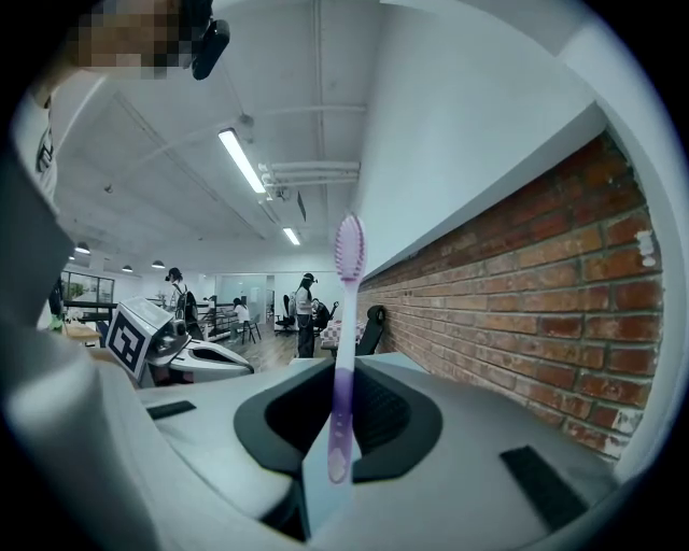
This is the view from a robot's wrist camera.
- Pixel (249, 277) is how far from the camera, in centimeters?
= 476.7
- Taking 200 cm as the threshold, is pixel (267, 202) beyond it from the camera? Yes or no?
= Yes.
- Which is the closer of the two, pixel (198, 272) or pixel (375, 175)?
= pixel (375, 175)
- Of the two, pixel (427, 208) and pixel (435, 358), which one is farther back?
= pixel (435, 358)
